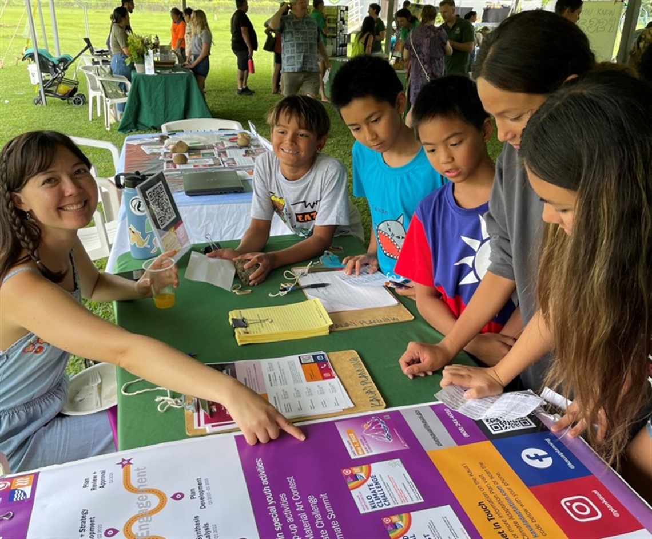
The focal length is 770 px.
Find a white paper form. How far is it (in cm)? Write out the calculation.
Location: (285, 387)
Endpoints: (195, 413), (340, 381)
Size in the image = √((340 − 195)² + (413 − 381)²) = 148 px
Real size ≈ 24.8 cm
Distance from the camera = focal length × real size / size in the image = 770 × 24.8 / 148 = 129.0 cm
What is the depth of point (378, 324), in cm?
151.3
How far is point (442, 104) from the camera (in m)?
1.534
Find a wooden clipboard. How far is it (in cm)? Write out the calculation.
Location: (348, 377)
Endpoints: (185, 423), (371, 380)
Size in the image = √((371 − 185)² + (423 − 380)²) = 191 px
Real size ≈ 32.2 cm
Distance from the camera = focal length × real size / size in the image = 770 × 32.2 / 191 = 129.8 cm
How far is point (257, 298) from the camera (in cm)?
163.3
